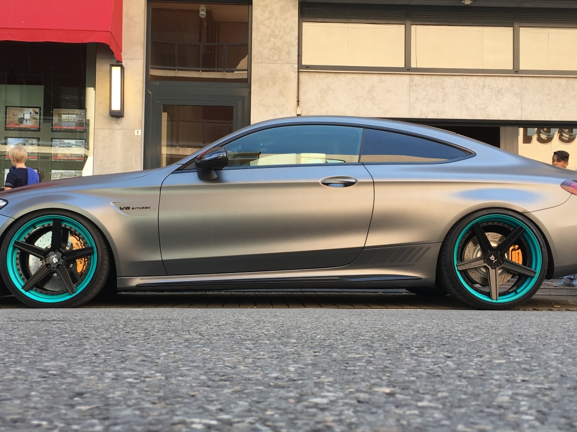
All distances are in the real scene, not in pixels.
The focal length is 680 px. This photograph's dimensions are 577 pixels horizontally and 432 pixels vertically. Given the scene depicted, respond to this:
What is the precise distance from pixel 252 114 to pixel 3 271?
6.30 m

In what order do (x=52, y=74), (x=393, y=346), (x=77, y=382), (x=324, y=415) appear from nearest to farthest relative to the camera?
1. (x=324, y=415)
2. (x=77, y=382)
3. (x=393, y=346)
4. (x=52, y=74)

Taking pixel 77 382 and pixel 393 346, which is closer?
pixel 77 382

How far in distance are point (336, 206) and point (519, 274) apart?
144 cm

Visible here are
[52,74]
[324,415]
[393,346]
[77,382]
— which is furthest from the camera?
[52,74]

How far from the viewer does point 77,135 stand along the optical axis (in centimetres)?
1044

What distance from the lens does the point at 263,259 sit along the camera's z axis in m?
4.89

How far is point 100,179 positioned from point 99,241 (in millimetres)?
525

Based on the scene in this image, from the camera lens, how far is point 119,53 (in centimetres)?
1015

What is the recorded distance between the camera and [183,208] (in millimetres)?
4924

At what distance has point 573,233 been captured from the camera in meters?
5.02

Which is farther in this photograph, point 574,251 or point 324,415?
point 574,251

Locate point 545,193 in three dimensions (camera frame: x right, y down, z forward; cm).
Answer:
(190, -16, 503)

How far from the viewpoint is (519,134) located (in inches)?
431

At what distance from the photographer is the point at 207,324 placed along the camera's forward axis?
329cm

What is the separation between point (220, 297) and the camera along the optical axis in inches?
228

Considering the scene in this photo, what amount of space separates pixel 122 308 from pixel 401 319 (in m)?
2.08

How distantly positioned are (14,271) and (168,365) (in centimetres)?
323

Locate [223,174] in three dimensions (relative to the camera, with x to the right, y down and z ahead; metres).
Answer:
(-0.48, -0.31, 5.03)

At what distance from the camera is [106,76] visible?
1040 centimetres

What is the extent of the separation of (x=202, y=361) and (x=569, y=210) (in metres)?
3.79

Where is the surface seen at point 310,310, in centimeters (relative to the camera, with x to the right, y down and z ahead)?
(14, 62, 446)

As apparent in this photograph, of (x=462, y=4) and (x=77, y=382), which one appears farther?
(x=462, y=4)
